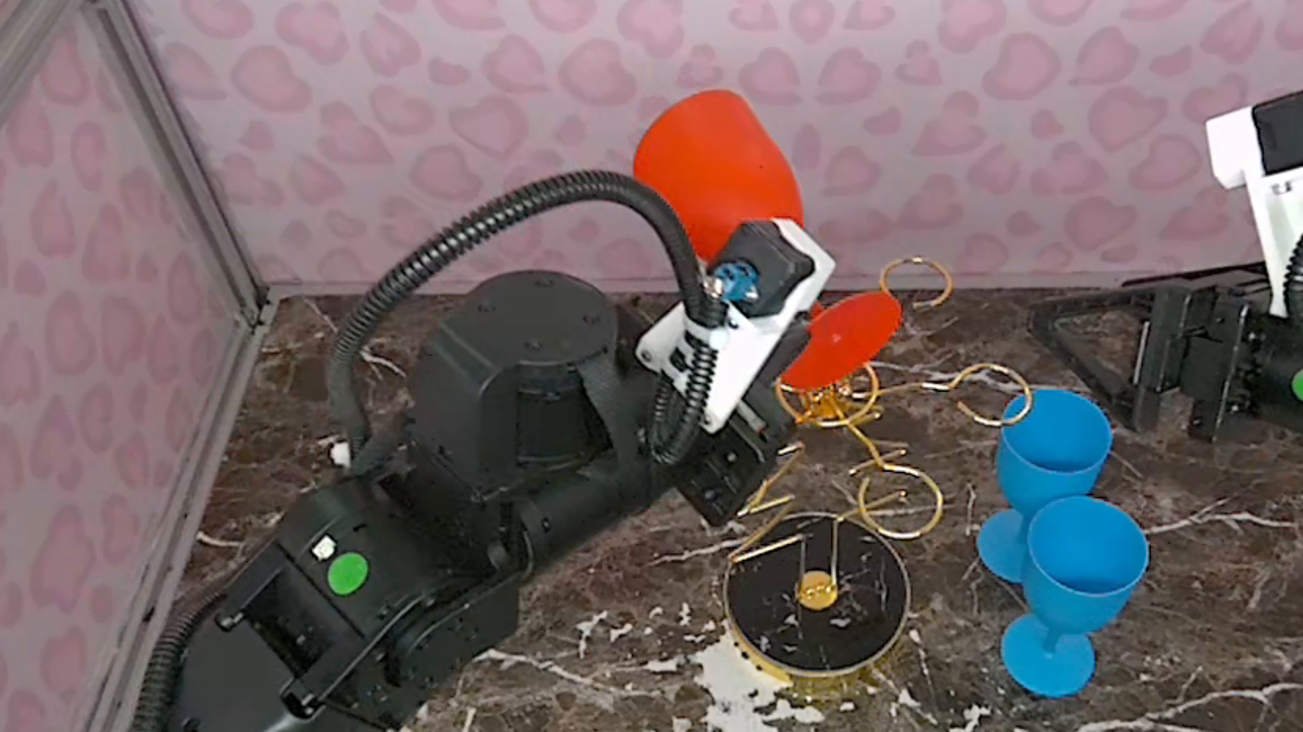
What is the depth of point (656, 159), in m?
0.685
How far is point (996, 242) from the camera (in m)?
1.239
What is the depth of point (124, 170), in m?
1.054
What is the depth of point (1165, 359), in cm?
48.8
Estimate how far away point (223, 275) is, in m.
1.208
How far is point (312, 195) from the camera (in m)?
1.178
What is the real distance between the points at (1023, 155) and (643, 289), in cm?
40.8
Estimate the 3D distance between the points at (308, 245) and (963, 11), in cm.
70.2
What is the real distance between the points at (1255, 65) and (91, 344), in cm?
106.1
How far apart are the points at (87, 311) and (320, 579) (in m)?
0.721
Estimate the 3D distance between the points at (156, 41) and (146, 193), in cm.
14.1
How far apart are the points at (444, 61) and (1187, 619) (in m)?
0.813
